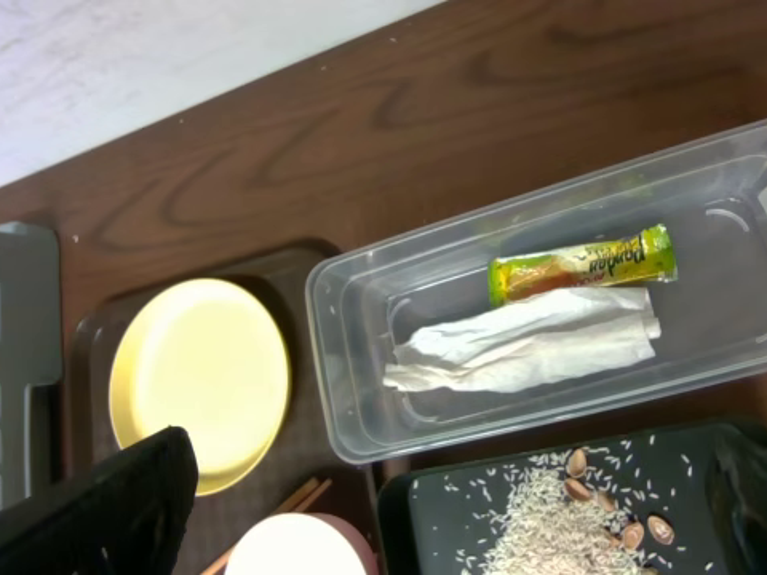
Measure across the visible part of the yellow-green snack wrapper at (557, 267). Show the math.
Actual span ≈ 12.8 cm
Edges: (489, 278), (671, 251)
Apparent span = √((671 − 489)² + (278 − 251)²) = 184 px
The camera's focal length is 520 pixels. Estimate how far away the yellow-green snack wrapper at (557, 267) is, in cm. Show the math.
Distance = focal length × actual span / apparent span = 520 × 12.8 / 184 = 36.2 cm
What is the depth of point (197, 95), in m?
0.515
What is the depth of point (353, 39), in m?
0.489
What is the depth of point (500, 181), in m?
0.426
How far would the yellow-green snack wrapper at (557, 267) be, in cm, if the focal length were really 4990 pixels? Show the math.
Distance = focal length × actual span / apparent span = 4990 × 12.8 / 184 = 347.1 cm
